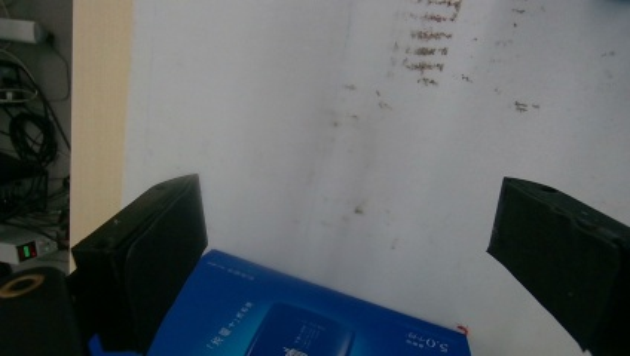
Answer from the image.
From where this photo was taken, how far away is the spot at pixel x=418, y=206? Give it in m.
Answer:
It's roughly 0.264 m from the lens.
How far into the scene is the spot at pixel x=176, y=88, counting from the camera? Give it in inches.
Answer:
Roughly 11.8 in from the viewpoint.
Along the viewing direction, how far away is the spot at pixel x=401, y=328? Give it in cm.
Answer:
The depth is 26.2 cm.
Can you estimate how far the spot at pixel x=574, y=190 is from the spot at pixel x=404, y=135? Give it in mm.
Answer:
Estimated: 127 mm.
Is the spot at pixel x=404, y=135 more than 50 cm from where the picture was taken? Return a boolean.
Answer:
False
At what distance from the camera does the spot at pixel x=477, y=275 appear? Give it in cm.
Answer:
The spot at pixel x=477, y=275 sits about 26.2 cm away.
